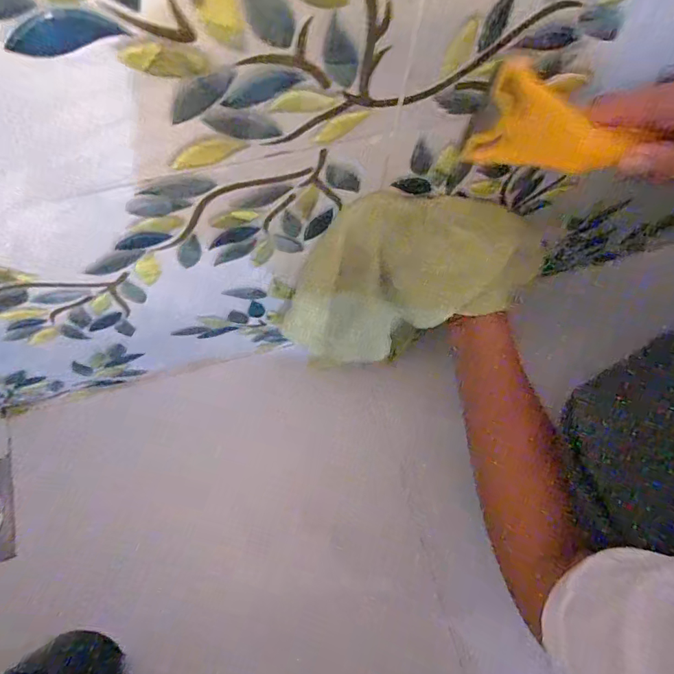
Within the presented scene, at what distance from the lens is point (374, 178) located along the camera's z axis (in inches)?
12.14

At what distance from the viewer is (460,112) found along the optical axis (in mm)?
272

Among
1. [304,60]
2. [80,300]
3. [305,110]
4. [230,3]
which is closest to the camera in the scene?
[230,3]

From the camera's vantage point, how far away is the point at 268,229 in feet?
1.07

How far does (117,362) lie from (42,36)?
0.33 meters

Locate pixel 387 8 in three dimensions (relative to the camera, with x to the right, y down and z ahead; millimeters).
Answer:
(21, -141, 203)

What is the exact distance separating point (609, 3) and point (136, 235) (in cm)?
28.3

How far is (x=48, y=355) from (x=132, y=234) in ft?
0.62

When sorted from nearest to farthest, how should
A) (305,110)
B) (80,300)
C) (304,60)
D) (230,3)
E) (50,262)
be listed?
1. (230,3)
2. (304,60)
3. (305,110)
4. (50,262)
5. (80,300)

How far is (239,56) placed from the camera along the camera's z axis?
0.20 m

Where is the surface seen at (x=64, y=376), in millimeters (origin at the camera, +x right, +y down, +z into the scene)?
(-270, 39, 451)

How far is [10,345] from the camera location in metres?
0.37

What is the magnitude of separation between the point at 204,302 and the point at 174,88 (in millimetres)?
211

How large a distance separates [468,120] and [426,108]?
0.100 feet

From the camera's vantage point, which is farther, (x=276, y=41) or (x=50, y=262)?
(x=50, y=262)

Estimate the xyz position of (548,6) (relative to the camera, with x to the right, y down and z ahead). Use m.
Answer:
(0.099, -0.156, 0.224)

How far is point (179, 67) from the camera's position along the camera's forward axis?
0.20 meters

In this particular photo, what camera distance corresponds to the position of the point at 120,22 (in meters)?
0.18

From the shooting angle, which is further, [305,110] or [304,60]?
[305,110]

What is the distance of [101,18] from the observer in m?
0.17

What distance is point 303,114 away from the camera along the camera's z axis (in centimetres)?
24.2

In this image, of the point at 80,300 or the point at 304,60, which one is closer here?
the point at 304,60

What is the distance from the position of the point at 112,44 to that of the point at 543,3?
0.19m
